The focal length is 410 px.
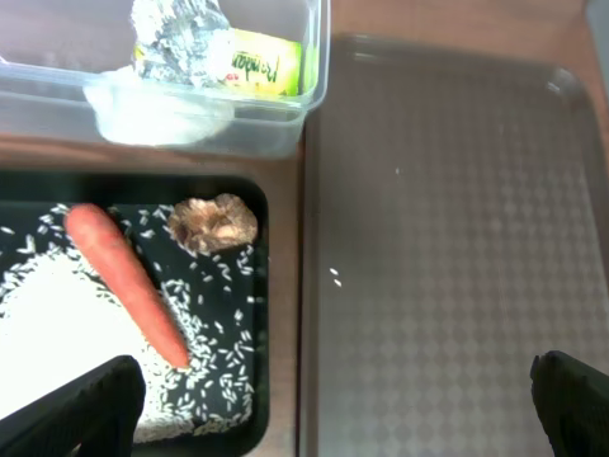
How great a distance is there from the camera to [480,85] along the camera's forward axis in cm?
40.5

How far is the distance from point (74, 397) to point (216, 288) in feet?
0.797

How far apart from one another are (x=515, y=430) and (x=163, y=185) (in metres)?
0.332

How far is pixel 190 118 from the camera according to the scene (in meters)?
0.293

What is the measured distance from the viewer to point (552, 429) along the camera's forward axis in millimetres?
84

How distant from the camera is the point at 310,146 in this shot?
357 mm

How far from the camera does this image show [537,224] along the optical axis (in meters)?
0.367

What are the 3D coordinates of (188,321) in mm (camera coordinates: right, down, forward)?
(-83, 68, 307)

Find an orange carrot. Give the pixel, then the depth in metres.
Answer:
[127, 282], 0.290 metres

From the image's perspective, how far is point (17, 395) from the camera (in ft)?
0.921

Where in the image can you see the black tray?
(122, 185)

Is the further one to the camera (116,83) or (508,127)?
(508,127)

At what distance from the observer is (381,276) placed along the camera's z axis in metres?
0.335

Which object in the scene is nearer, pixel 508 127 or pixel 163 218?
pixel 163 218

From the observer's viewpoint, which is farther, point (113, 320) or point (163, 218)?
point (163, 218)

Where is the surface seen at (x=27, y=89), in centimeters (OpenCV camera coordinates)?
(-16.8, -8.5, 26.4)

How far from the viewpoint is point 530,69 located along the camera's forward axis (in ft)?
1.360

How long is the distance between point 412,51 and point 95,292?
351 millimetres

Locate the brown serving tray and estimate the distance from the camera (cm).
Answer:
(463, 229), 35.6 cm

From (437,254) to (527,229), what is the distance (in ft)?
0.315
